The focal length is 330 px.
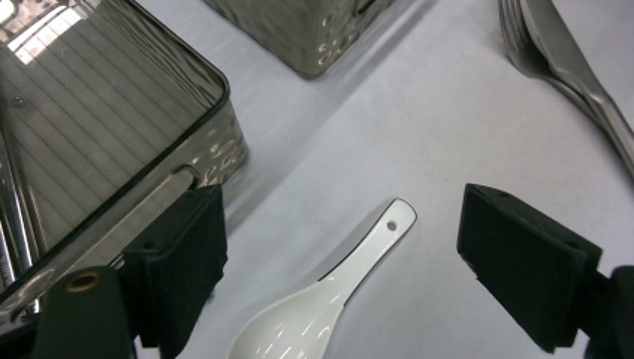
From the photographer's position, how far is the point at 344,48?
0.214 m

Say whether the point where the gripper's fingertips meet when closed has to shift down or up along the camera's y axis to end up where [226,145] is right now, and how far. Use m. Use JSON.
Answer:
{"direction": "up", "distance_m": 0.024}

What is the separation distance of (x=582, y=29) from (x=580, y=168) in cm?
11.1

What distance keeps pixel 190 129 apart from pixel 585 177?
0.778 feet

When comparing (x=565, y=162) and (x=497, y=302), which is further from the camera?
(x=565, y=162)

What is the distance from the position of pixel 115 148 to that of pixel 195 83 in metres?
0.073

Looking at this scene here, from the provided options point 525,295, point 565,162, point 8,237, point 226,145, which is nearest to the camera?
point 525,295

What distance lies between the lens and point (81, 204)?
0.604 ft

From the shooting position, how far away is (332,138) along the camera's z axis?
8.11 inches

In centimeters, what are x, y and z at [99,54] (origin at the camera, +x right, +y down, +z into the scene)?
(-14.2, -8.2, 21.0)

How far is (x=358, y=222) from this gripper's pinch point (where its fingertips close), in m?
0.082

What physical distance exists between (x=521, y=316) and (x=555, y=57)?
0.207 meters

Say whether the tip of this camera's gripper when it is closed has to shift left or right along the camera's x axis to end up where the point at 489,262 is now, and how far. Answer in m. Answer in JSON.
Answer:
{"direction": "right", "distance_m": 0.036}

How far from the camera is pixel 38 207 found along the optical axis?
0.183m

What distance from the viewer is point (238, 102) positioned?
209 millimetres

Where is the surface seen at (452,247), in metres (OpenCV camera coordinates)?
(0.080, 0.040, 0.191)

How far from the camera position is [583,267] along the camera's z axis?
0.201ft

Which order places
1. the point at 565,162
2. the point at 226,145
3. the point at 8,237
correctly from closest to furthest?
the point at 226,145
the point at 8,237
the point at 565,162

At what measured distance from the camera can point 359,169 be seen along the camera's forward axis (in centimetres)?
20.1

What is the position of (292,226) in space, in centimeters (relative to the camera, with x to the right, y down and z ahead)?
(-1.4, 2.7, 19.0)

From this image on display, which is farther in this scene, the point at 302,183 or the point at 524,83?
the point at 524,83

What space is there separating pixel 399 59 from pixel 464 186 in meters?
0.097

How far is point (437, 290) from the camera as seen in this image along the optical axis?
18.4cm

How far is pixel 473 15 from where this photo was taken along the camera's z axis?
23.7 cm

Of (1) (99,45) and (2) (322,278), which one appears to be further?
(1) (99,45)

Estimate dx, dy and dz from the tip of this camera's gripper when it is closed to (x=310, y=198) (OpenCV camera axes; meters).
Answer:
(-0.014, 0.004, 0.082)

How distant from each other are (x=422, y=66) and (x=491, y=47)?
0.180ft
